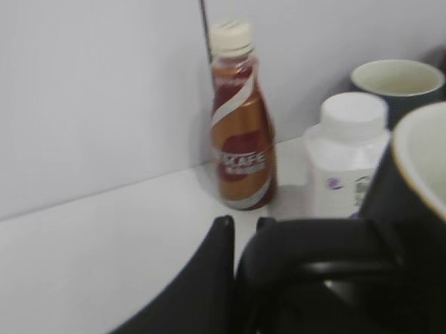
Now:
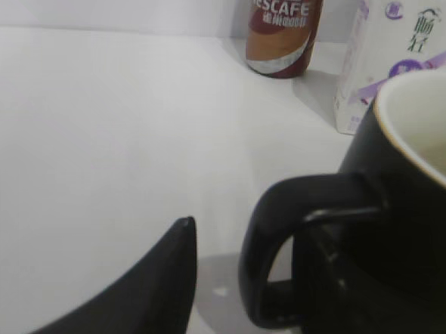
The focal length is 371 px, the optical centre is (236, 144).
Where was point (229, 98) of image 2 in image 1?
hidden
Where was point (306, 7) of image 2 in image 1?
[261, 155]
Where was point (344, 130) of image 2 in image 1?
hidden
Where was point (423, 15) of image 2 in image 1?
[359, 181]
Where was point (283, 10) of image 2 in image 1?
[242, 163]
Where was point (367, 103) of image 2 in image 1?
hidden
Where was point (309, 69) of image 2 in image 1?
[279, 187]
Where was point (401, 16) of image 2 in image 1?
[341, 186]
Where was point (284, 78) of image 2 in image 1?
[259, 207]
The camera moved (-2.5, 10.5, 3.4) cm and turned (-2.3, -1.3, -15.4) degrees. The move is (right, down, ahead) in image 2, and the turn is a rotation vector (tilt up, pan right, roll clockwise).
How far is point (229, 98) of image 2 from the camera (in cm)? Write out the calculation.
In image 1: hidden, so can't triangulate
Depth by eye: about 27.4 cm
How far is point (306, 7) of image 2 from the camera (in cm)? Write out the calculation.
In image 1: (261, 155)
Lens distortion: small
Corrected for the turn = (261, 155) rotated by (2.3, 1.3, 15.4) degrees = (268, 148)
Shift in y = 148 - 7 = 141 px
Pixels from centre = 148 - 144 = 4 px
Depth = (focal length * move down - pixels from centre * move ahead) / shift = (371 * 10.5 - 4 * 3.4) / 141 = (3895.5 - 13.6) / 141 = 3881.9 / 141 = 27.5 cm
